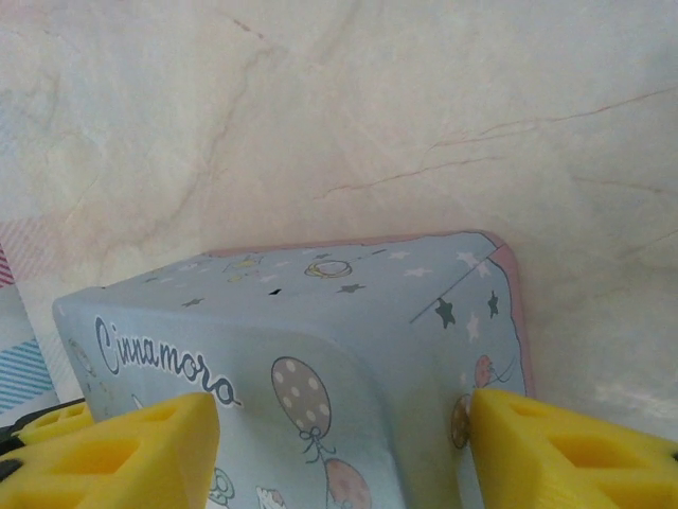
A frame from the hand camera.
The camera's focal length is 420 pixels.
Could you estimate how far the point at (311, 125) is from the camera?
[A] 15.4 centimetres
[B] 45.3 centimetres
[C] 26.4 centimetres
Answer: A
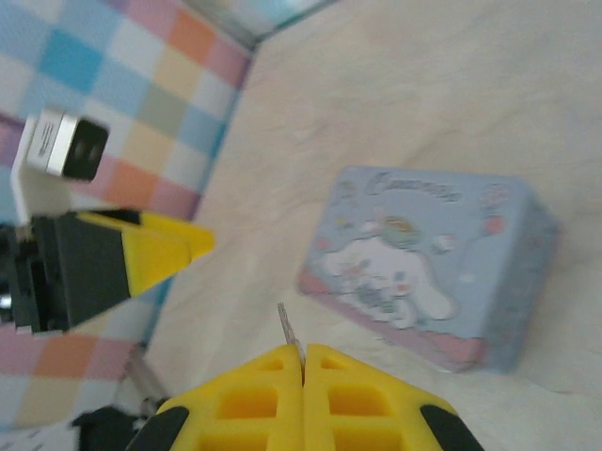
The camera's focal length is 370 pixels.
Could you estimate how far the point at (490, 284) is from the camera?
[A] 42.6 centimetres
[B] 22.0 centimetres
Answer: B
